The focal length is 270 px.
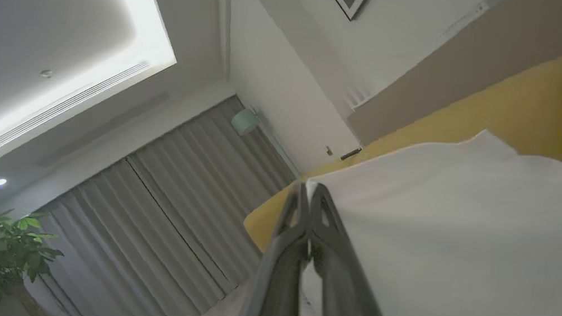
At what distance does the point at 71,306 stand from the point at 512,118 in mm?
4092

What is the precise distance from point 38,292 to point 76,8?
9.102ft

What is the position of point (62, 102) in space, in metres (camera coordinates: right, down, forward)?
(-1.924, -0.487, 2.545)

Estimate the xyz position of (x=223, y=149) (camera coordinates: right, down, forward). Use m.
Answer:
(-0.735, -0.107, 3.619)

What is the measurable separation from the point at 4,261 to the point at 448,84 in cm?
336.6

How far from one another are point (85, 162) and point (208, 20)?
214.3 cm

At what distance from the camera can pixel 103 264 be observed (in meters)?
3.142

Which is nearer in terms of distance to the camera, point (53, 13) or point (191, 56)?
point (53, 13)

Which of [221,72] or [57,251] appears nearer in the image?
[57,251]

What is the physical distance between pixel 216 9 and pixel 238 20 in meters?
0.305

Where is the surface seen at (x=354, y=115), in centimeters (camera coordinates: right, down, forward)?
(47.5, -27.4, 173.0)

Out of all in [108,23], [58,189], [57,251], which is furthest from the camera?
[58,189]

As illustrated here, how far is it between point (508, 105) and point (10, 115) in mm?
3302

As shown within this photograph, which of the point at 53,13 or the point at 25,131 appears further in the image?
the point at 25,131

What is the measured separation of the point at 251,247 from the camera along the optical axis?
11.262 feet

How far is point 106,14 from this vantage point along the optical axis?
2135mm

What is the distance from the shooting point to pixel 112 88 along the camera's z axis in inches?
105.38

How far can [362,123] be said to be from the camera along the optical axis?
1.706 meters

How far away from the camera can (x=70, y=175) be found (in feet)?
10.557

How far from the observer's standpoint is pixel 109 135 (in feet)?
10.950

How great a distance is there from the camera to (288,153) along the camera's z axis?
3.327 meters

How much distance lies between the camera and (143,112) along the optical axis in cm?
334.0

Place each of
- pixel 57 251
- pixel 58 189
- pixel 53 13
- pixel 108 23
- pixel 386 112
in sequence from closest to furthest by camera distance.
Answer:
pixel 386 112
pixel 53 13
pixel 108 23
pixel 57 251
pixel 58 189
